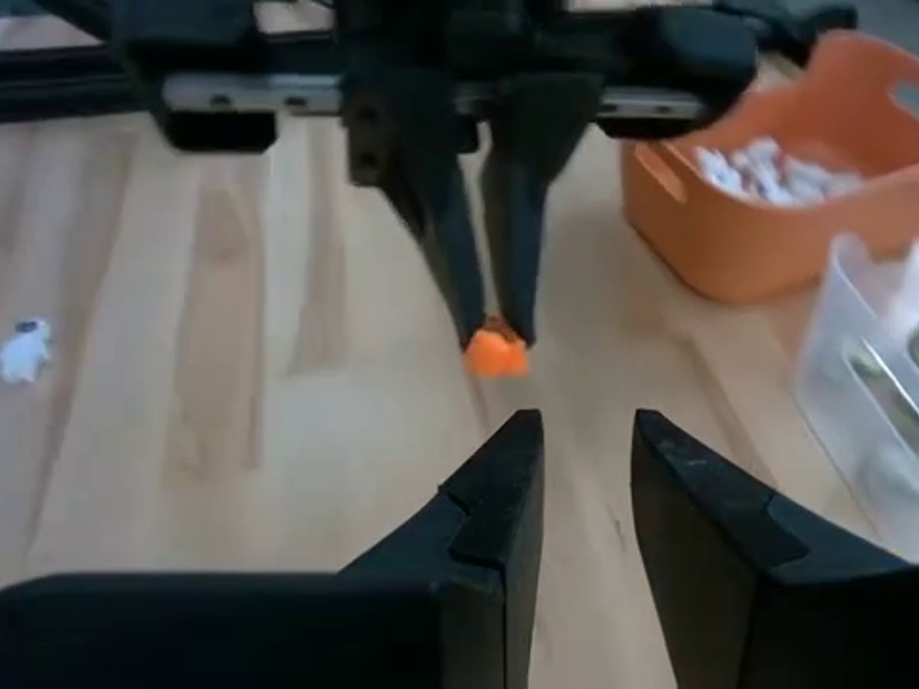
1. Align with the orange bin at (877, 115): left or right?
Right.
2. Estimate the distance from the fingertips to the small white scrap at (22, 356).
Approximately 32.2 centimeters.
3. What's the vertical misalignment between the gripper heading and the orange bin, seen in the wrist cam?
5.2 centimeters up.
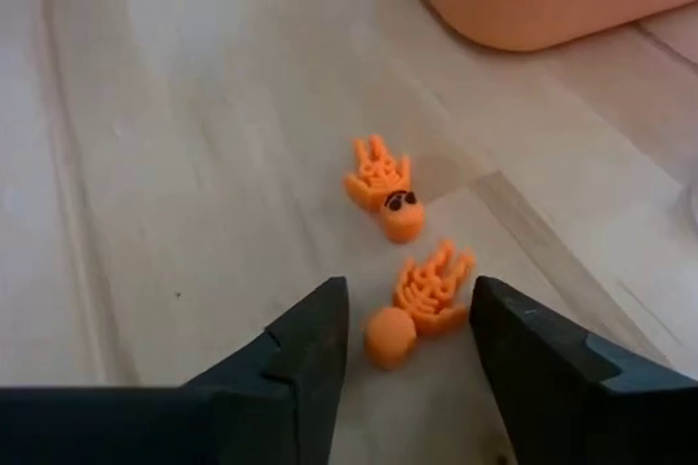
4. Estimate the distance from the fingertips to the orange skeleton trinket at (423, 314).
Approximately 1.0 centimeters.
